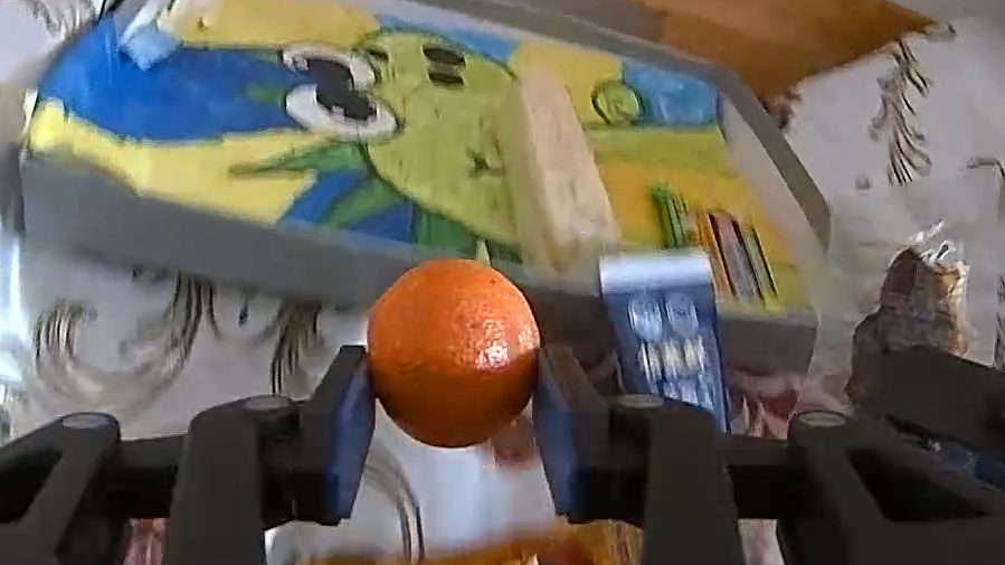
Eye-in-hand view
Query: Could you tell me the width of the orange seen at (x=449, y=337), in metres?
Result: It's about 0.029 m across.
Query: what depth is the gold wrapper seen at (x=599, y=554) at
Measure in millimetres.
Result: The camera is 220 mm from the gold wrapper seen at (x=599, y=554).
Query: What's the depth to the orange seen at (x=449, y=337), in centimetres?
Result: Looks like 13.6 cm.
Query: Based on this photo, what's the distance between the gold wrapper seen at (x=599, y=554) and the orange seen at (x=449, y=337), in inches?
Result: I get 5.0 in.
